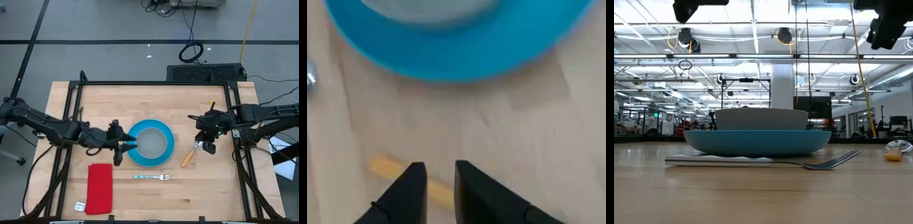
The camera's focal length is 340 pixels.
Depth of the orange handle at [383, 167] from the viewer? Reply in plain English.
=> I'd estimate 11.4 in.
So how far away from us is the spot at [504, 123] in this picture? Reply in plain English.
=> Close to 11.5 in.
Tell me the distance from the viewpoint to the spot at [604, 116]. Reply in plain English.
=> Looks like 11.3 in.
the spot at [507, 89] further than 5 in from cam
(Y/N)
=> Y
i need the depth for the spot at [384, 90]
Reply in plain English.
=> 12.1 in.
